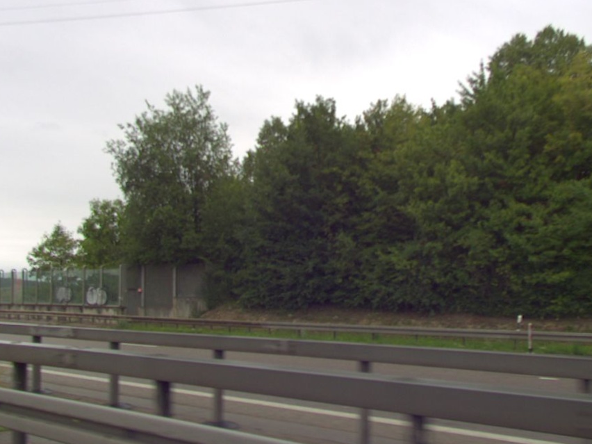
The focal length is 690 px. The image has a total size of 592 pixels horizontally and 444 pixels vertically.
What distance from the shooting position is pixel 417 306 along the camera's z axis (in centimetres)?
3209

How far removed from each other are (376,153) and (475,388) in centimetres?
2671

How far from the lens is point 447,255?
31717mm

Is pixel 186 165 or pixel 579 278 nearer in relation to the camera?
pixel 579 278

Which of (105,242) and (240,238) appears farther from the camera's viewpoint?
(105,242)

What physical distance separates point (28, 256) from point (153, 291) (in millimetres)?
16669

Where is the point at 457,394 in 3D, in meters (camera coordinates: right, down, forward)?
(2.68, 2.78, 11.37)

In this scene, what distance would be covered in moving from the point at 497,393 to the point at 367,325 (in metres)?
21.6

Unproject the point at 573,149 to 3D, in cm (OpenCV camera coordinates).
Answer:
(1215, -304, 3080)

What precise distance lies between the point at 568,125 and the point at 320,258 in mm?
13137

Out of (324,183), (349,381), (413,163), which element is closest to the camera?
(349,381)

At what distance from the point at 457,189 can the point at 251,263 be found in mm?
13565

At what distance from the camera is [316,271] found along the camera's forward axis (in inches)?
1384

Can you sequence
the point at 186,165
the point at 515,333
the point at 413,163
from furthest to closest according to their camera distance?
the point at 186,165
the point at 413,163
the point at 515,333

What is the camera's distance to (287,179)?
1403 inches

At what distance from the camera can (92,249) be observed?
4867cm

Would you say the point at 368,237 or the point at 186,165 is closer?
the point at 368,237

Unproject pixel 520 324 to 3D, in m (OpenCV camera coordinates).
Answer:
(8.21, 3.64, 25.17)

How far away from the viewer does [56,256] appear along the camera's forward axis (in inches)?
2136

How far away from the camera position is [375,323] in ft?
108

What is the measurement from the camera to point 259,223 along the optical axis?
37.0 meters

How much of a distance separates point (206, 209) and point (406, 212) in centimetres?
1390

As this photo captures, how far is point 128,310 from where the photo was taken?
42.4m
